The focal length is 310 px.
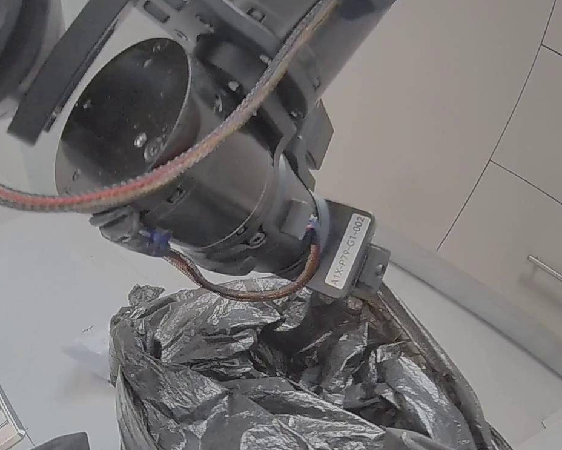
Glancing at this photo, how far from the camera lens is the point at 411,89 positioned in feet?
1.86

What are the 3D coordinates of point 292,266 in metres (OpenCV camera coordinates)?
(0.006, 0.021, 0.158)

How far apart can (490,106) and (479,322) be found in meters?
0.48

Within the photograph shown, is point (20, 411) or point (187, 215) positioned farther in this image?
point (20, 411)

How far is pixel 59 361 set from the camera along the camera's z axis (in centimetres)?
36.4

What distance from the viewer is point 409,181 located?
63.3 centimetres

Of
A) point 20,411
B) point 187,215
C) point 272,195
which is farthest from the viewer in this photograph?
point 20,411

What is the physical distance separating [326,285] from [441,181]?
54.5 cm

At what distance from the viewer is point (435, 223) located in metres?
0.63

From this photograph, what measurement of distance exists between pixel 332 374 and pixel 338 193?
1.867 ft

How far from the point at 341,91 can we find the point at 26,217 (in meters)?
0.77

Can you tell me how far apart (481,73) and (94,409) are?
80.0 centimetres

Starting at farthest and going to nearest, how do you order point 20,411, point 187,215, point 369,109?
point 369,109, point 20,411, point 187,215

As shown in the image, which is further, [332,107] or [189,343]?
[332,107]

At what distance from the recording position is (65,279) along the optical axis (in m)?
0.49

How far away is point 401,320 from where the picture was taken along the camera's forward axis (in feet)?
0.77

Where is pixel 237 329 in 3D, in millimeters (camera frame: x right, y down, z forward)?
(-29, 72, 208)

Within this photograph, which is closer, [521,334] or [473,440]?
[473,440]

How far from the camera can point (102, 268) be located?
0.54 meters

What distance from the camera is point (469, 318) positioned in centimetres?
67.8

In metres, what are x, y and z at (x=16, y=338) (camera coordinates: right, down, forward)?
(-0.419, 0.166, 0.368)

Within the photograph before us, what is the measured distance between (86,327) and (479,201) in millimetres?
739

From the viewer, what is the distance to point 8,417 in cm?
26.8
